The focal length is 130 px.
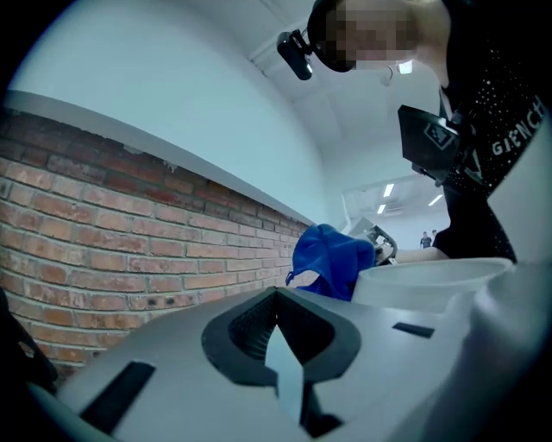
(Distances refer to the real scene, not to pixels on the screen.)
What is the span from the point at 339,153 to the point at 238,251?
2449 mm

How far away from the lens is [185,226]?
425 millimetres

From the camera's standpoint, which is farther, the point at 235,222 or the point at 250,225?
the point at 250,225

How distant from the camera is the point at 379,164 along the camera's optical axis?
1642 millimetres

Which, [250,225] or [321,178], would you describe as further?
[321,178]

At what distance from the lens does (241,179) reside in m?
0.509

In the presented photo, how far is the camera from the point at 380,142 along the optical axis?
1652mm

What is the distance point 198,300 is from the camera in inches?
16.18

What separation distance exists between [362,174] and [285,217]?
1.691 meters

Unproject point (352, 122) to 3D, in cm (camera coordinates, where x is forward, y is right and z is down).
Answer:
(180.0, 139.3, -181.4)

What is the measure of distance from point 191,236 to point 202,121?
434mm

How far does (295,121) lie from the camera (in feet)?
4.324

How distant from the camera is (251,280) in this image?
2.129ft

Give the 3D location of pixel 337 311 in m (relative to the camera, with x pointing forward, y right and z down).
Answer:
(0.065, 0.038, 0.053)

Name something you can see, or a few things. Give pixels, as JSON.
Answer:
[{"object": "cloth", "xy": [332, 259]}]

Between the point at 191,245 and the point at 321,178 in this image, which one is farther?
the point at 321,178

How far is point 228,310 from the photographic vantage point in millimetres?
69

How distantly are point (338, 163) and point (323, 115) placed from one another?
849mm
